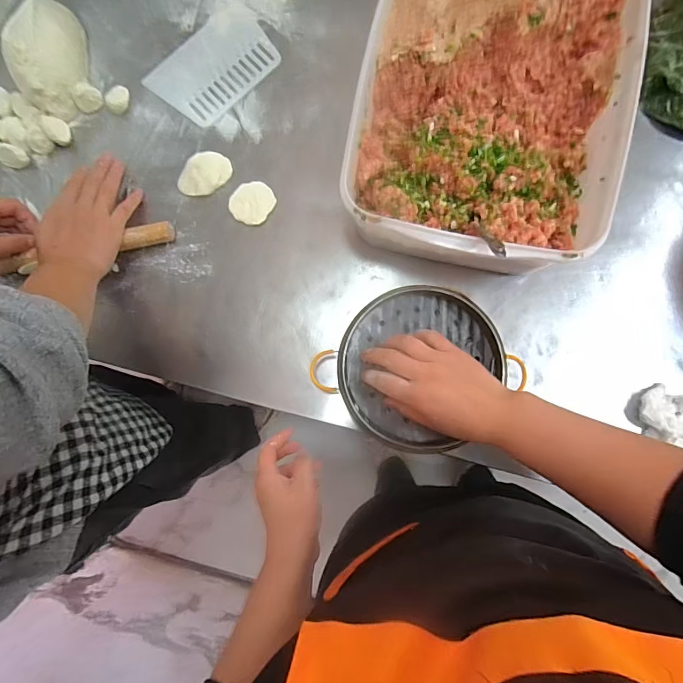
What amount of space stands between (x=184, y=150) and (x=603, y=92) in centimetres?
49.0

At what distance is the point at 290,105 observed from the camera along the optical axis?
0.53 metres

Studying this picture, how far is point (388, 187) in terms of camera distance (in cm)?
42.9

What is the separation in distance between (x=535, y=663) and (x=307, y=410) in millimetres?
328

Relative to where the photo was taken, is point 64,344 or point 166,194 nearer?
point 64,344

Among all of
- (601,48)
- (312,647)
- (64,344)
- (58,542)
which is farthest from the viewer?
(601,48)

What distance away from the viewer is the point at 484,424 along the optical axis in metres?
0.36

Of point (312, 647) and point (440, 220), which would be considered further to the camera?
point (440, 220)

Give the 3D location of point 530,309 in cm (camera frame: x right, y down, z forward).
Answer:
(21.6, -3.7, 47.1)

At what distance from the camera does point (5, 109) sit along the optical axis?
21.10 inches

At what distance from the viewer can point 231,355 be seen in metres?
0.50

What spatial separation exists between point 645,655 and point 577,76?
508 millimetres

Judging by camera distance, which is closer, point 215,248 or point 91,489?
point 91,489

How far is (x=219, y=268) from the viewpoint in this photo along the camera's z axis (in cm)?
50.8

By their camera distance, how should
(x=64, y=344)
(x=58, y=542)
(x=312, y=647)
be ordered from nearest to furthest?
(x=312, y=647)
(x=64, y=344)
(x=58, y=542)

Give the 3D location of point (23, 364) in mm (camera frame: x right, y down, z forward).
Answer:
(-215, 16, 272)

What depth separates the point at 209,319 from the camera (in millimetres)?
504

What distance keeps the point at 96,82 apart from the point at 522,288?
2.030ft

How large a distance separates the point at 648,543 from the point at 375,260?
13.98 inches

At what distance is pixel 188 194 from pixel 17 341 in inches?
12.03

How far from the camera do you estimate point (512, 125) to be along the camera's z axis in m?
0.45

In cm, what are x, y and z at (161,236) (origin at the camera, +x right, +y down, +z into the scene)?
(-22.3, -13.0, 49.9)

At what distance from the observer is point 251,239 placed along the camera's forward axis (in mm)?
504
